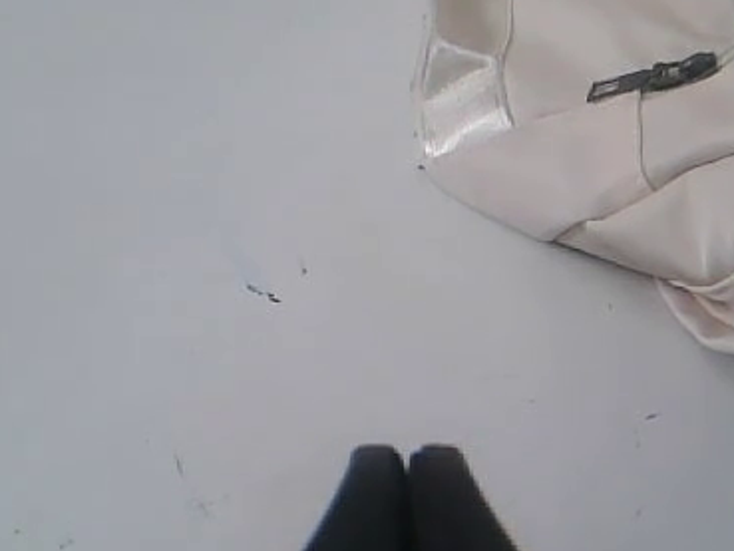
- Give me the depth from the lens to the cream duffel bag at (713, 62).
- 297 millimetres.
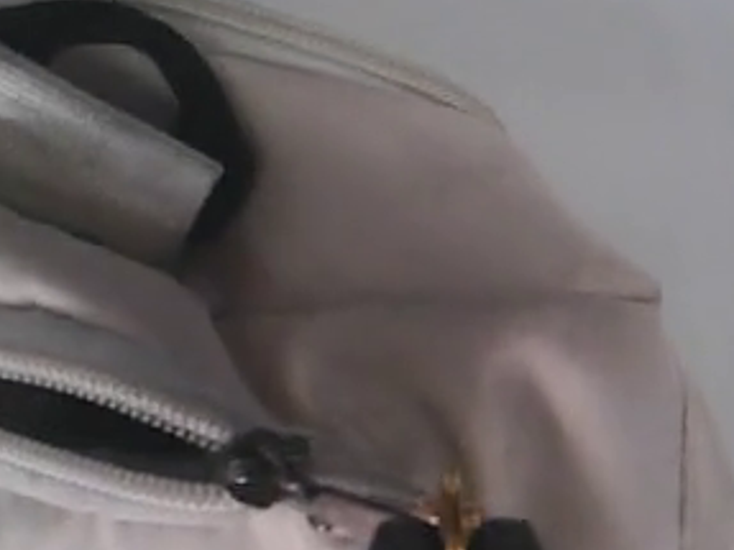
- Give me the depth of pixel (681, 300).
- 375 millimetres.
